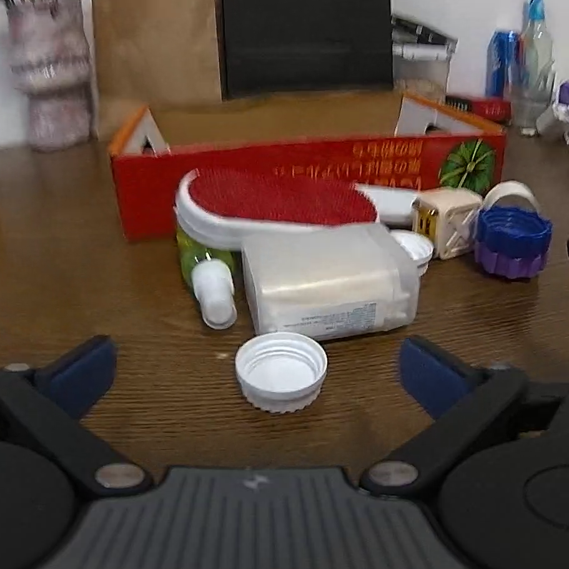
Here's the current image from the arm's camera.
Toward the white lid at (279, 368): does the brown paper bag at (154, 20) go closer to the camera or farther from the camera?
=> closer
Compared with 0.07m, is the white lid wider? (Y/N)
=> N
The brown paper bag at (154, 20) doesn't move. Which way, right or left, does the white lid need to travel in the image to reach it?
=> left
